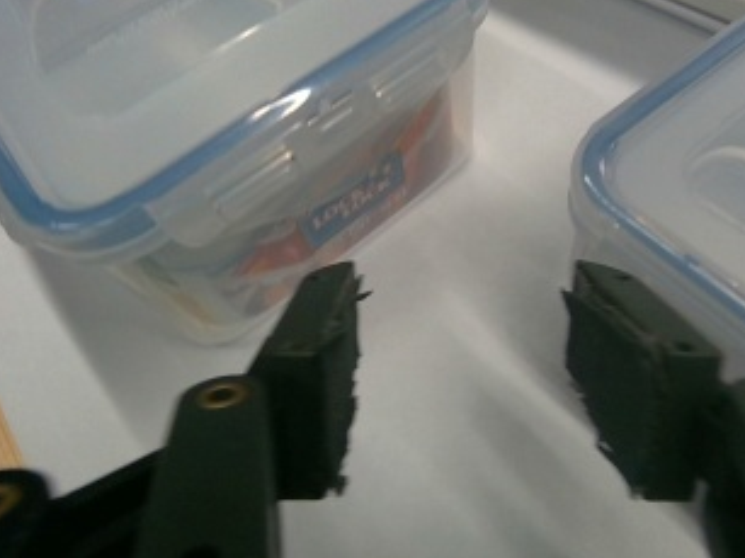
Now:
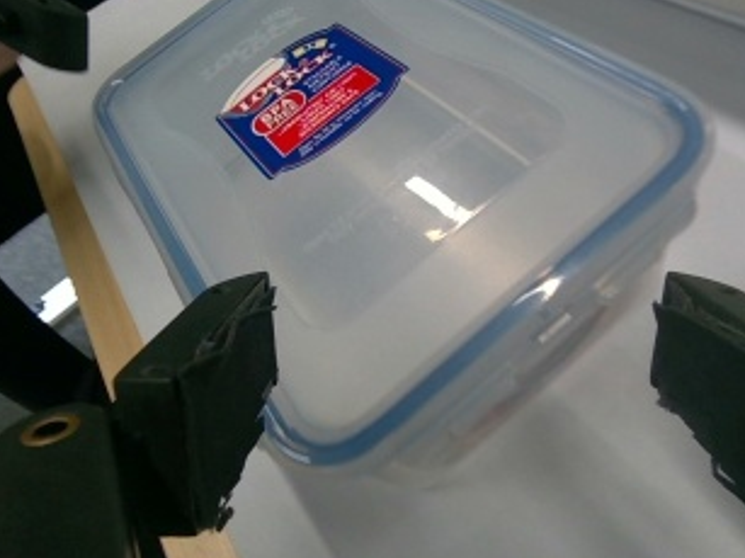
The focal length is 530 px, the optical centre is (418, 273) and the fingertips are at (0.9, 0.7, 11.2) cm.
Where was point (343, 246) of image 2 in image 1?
[115, 54]
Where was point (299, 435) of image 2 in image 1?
[50, 206]
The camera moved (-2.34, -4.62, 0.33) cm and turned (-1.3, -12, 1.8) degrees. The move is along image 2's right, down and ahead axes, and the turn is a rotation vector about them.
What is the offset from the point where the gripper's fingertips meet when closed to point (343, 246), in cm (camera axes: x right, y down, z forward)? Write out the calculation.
In image 1: (115, 54)
Lens distortion: small
Corrected for the turn = (115, 54) rotated by (1.3, 12, -1.8) degrees = (240, 68)
Parallax in y = 68 - 246 = -178 px
Pixels from centre = 68 - 273 = -205 px
Depth = (focal length * move down - pixels from centre * move ahead) / parallax = (530 * (-4.62) - (-205) * 0.33) / (-178) = (-2448.6 - (-67.65)) / (-178) = -2380.95 / (-178) = 13.4 cm
Right of the camera = (x - centre x) * depth / focal length = (343 - 418) * 13.4 / 530 = -1.9 cm
Down from the camera = (y - centre y) * depth / focal length = (246 - 273) * 13.4 / 530 = -0.7 cm
Offset = (right, down, depth) - fingertips = (-1.9, -0.7, 13.4) - (0.9, 0.7, 11.2) = (-2.8, -1.4, 2.2) cm
If I closed now, would that point be between the fingertips? no
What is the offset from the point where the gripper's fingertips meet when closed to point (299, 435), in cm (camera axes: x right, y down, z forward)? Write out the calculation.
In image 1: (50, 206)
Lens distortion: small
Corrected for the turn = (50, 206) rotated by (1.3, 12, -1.8) degrees = (193, 210)
Parallax in y = 210 - 435 = -225 px
Pixels from centre = 210 - 273 = -63 px
Depth = (focal length * move down - pixels from centre * move ahead) / parallax = (530 * (-4.62) - (-63) * 0.33) / (-225) = (-2448.6 - (-20.79)) / (-225) = -2427.81 / (-225) = 10.8 cm
Right of the camera = (x - centre x) * depth / focal length = (299 - 418) * 10.8 / 530 = -2.4 cm
Down from the camera = (y - centre y) * depth / focal length = (435 - 273) * 10.8 / 530 = 3.3 cm
Offset = (right, down, depth) - fingertips = (-2.4, 3.3, 10.8) - (0.9, 0.7, 11.2) = (-3.3, 2.6, -0.4) cm
If I closed now, would that point be between the fingertips? no
